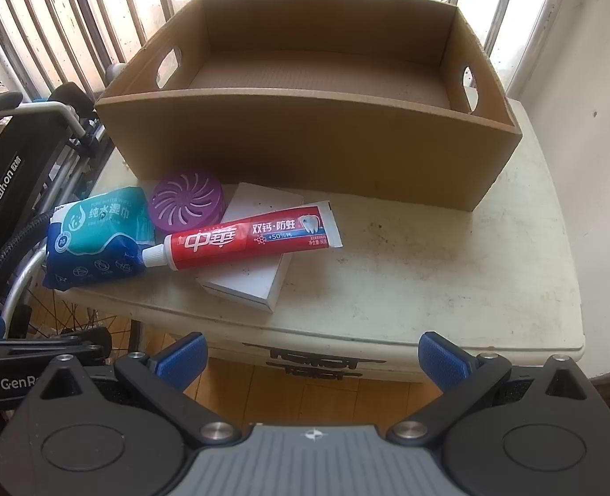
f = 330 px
Operator: Find the depth of the spot at pixel (x=55, y=284). (in inches) Answer in JSON.
Robot: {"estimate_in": 10}
Operator: ok so the spot at pixel (x=61, y=289) and the spot at pixel (x=89, y=490), which one is further away from the camera in this shot
Answer in JSON.
Robot: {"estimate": "spot at pixel (x=61, y=289)"}
Operator: closer to camera: the spot at pixel (x=200, y=224) or the spot at pixel (x=521, y=17)? Answer in JSON.
Robot: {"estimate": "spot at pixel (x=200, y=224)"}
Operator: What distance separates the spot at pixel (x=143, y=236) from the camera? (in inches) Answer in JSON.
Robot: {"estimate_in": 10}
Operator: What distance is the spot at pixel (x=245, y=158) from the camera at? (in inches) Answer in JSON.
Robot: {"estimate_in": 11}
Operator: How far are the spot at pixel (x=521, y=17) and the spot at pixel (x=61, y=289) from each other? (in inches) Answer in JSON.
Robot: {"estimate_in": 39}
